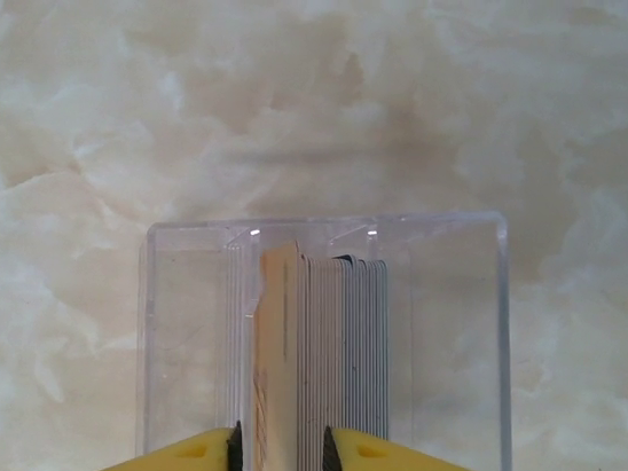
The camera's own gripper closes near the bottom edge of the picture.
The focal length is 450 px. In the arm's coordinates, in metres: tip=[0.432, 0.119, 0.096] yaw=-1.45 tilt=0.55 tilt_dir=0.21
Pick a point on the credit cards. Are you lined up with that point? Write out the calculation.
Credit cards: pixel (315, 332)
Spot straight below the gripper: (287, 428)
Gap right in the picture ≈ 0.007 m
Gap up in the picture ≈ 0.024 m
Picture right, in the arm's axes = (cos(yaw), sin(yaw)) = (cos(-1.45), sin(-1.45)) = (0.121, -0.993)
Picture up, in the arm's axes = (-sin(yaw), cos(yaw)) = (0.993, 0.121)
Move = gap right * picture right + gap up * picture up = 0.007 * (0.121, -0.993) + 0.024 * (0.993, 0.121) = (0.025, -0.004) m
Target = tip + move = (0.432, 0.119) + (0.025, -0.004) = (0.457, 0.115) m
Length of the move = sqrt(0.025^2 + (-0.004)^2) = 0.025 m
Lined up (within 0.02 m)? 0.025 >= 0.02, so no
